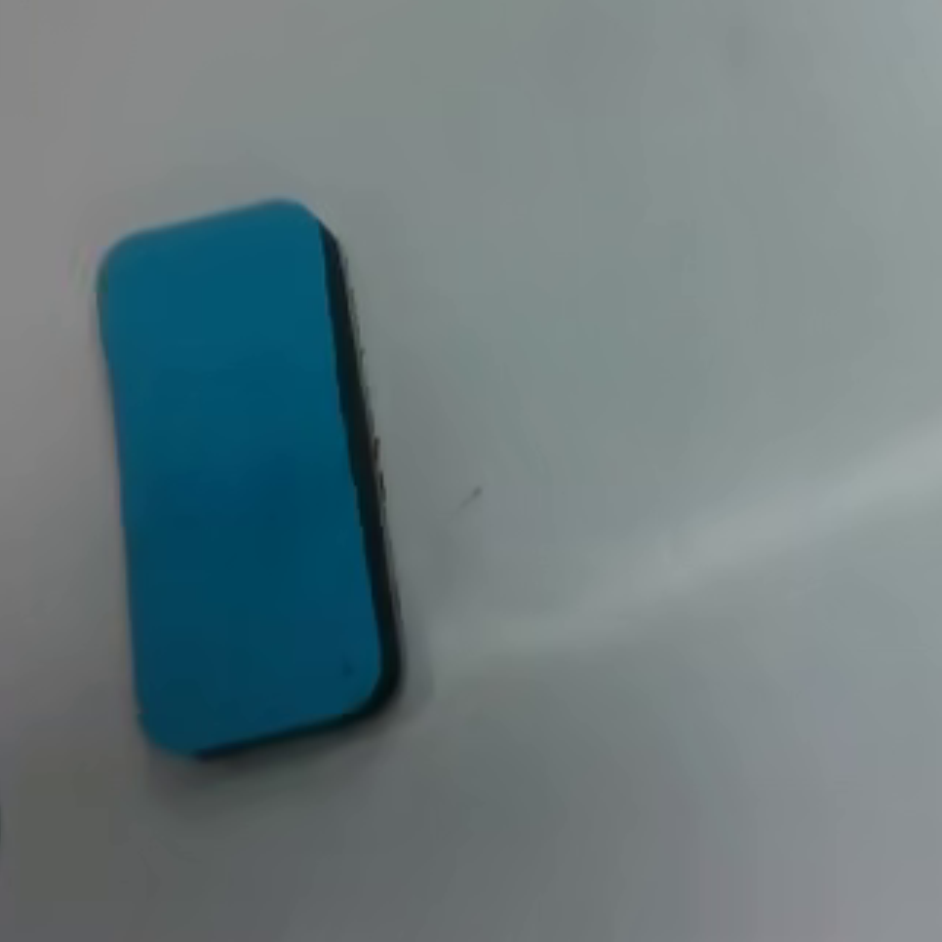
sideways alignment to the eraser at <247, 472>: 9.6 cm left
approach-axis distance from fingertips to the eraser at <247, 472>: 24.8 cm
